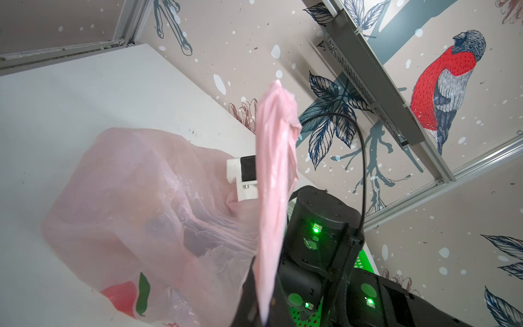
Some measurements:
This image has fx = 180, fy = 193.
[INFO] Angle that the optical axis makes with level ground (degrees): 28 degrees
